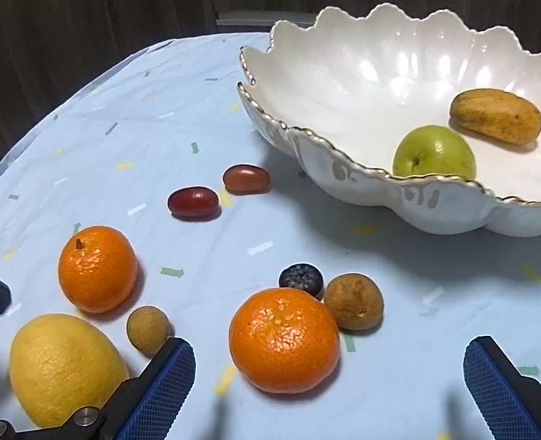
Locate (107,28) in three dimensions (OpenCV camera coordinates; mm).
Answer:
(-496, -555, 882)

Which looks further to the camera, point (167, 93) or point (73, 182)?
point (167, 93)

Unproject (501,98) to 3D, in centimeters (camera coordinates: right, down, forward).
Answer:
(17.1, -9.6, 22.4)

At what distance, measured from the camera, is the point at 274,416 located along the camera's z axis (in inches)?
5.49

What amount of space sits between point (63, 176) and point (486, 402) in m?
0.321

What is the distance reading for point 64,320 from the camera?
0.134m

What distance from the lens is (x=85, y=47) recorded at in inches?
33.13

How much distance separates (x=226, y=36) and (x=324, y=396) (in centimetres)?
45.4

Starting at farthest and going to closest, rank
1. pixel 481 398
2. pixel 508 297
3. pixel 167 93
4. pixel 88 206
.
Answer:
pixel 167 93 > pixel 88 206 > pixel 508 297 > pixel 481 398

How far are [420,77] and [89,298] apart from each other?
0.327 metres

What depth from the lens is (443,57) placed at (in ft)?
0.987

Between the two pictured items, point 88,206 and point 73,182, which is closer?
point 88,206

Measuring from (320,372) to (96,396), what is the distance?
90 millimetres

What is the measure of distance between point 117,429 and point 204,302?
115mm

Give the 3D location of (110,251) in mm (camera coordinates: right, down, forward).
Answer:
(-84, 15, 175)

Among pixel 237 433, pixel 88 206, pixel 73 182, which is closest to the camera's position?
pixel 237 433

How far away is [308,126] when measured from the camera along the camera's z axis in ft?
0.852

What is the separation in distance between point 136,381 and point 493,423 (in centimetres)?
10.1

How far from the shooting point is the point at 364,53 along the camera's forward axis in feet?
1.022

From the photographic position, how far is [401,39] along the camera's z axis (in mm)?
309

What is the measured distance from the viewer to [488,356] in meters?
0.085

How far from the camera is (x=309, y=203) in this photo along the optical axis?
0.224 meters
